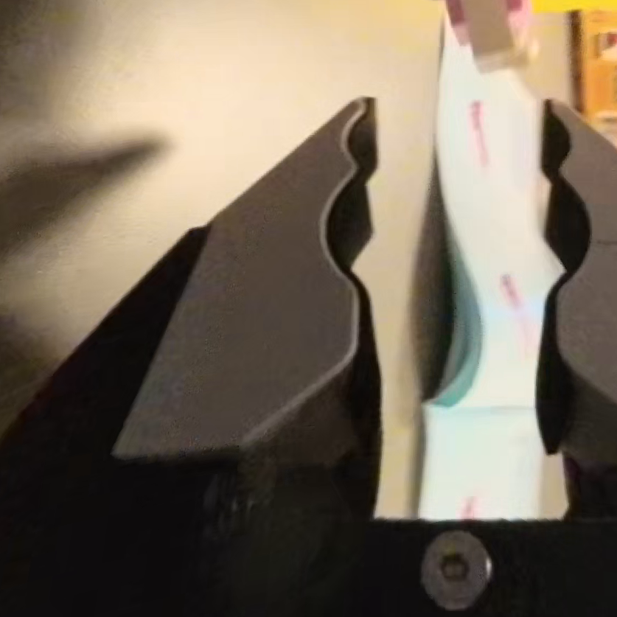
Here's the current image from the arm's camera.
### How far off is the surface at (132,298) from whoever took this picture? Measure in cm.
9.2 cm

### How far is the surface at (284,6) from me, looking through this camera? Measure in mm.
171 mm

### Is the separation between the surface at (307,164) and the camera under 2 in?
no

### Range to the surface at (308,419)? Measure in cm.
7.5 cm

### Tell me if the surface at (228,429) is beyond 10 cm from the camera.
no

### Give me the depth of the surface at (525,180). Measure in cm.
33.9 cm

